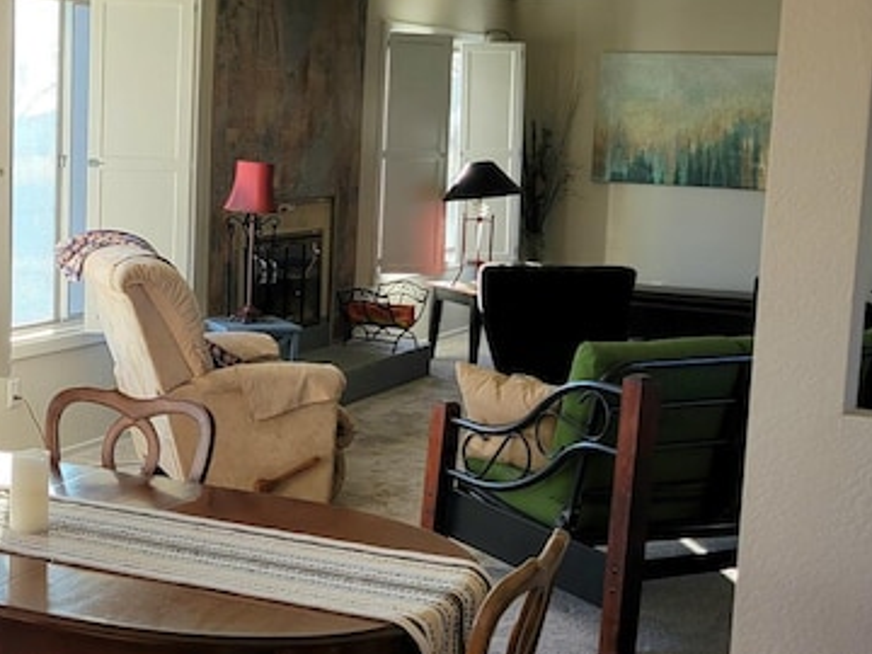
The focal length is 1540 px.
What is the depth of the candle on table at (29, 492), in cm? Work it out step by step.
Edge pixels: (30, 450), (28, 534)
Real size ≈ 15.6 cm
Size in pixels = sqrt((30 - 28)^2 + (534 - 450)^2) = 84 px
Distance from the camera = focal length * real size / size in pixels = 1540 * 15.6 / 84 = 286.0 cm
